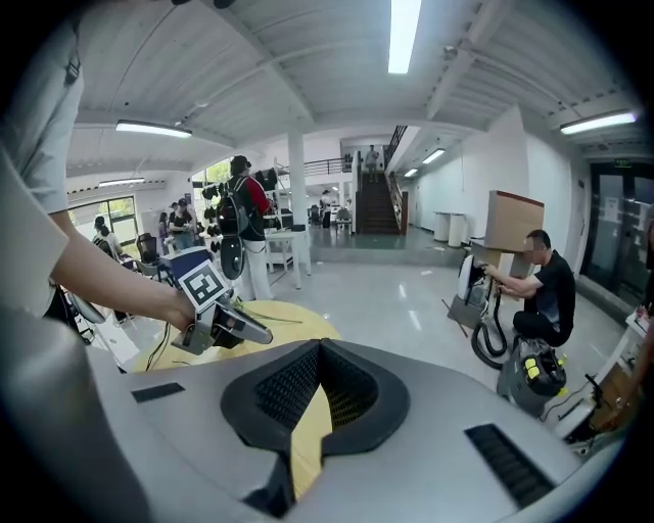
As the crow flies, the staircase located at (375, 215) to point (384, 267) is 236 cm.
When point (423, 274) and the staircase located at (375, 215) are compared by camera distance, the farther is the staircase located at (375, 215).
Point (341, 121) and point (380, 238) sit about 279 cm from each other.
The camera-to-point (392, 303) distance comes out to 173 cm.
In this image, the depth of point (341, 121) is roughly 219 cm.
